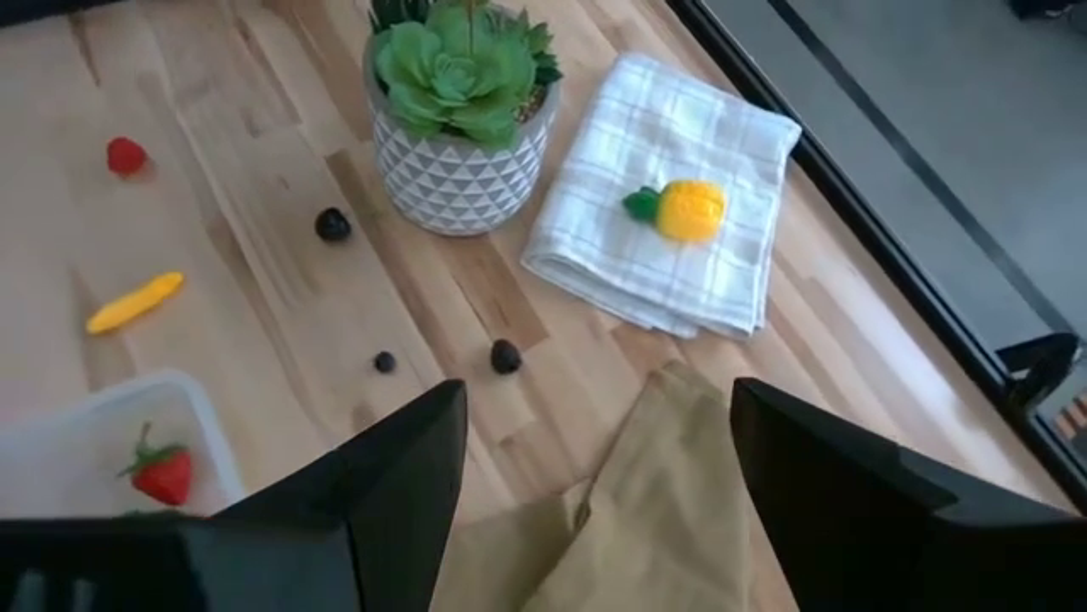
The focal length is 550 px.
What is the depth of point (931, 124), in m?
1.889
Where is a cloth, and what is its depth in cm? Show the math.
Pixel: (670, 130)
Edges: (567, 158), (770, 247)
Size in the image = √((770 − 567)² + (247 − 158)²) = 222 px
Actual size ≈ 19.7 cm
Distance = focal length × actual size ÷ size in the image = 550 × 19.7 ÷ 222 = 48.8 cm
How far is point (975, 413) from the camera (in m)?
0.489
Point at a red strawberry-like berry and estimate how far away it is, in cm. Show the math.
Pixel: (160, 470)
Edges: (134, 453), (190, 481)
Size in the image = √((190 − 134)² + (481 − 453)²) = 63 px
Actual size ≈ 3.8 cm
Distance = focal length × actual size ÷ size in the image = 550 × 3.8 ÷ 63 = 33.2 cm
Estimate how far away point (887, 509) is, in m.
0.063
